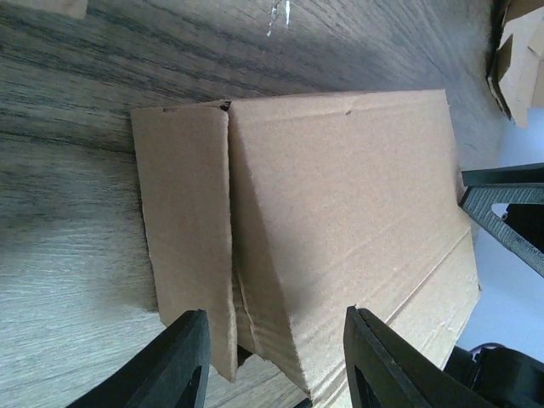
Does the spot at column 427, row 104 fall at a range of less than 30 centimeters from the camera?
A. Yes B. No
A
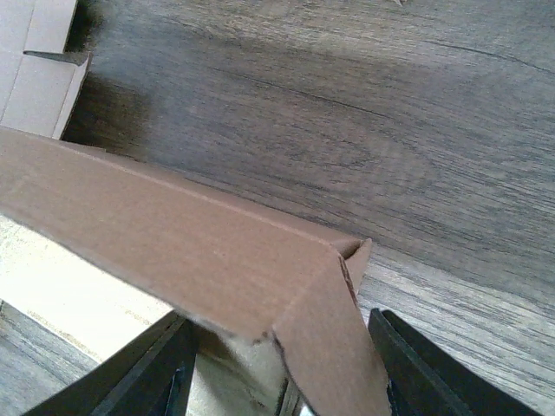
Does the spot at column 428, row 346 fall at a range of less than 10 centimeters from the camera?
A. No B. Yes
B
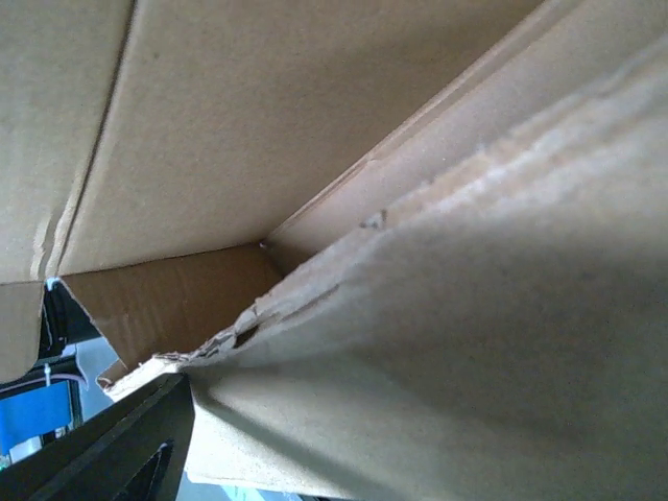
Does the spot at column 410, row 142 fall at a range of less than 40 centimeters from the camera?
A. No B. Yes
B
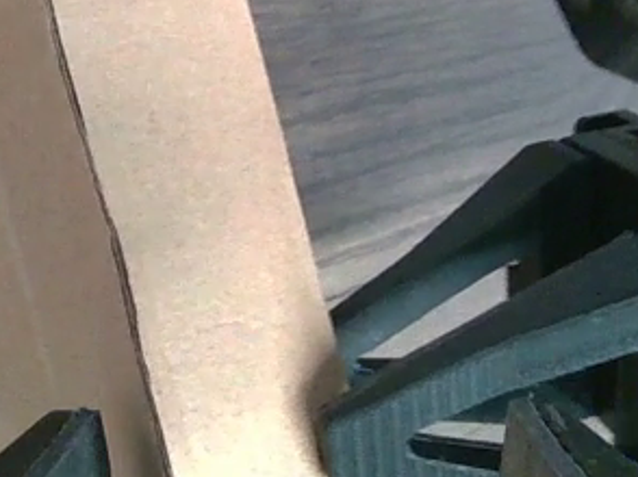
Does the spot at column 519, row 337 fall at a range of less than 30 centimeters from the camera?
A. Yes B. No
A
